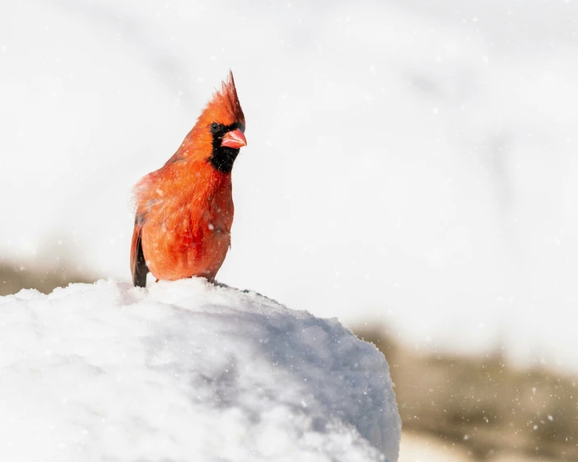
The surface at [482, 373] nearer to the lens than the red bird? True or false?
False
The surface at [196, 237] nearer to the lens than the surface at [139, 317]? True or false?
False
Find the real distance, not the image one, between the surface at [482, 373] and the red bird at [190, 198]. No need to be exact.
Roughly 15 inches in a straight line.
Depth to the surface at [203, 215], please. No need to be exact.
24 inches, roughly.
